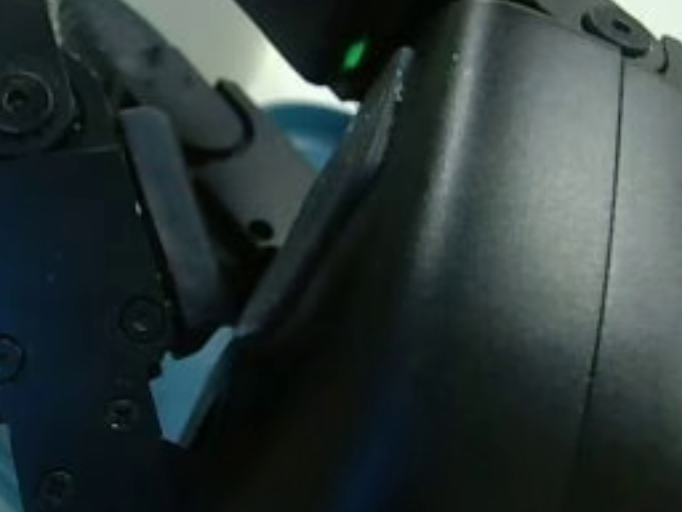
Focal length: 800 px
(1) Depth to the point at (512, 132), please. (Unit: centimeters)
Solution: around 7.1 centimeters
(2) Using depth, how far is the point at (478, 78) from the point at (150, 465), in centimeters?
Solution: around 4.6 centimeters
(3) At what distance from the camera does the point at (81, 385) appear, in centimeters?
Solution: around 7.2 centimeters
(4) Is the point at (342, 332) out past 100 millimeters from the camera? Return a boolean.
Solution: false
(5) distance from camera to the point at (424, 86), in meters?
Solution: around 0.074 meters
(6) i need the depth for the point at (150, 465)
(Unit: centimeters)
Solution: around 7.4 centimeters
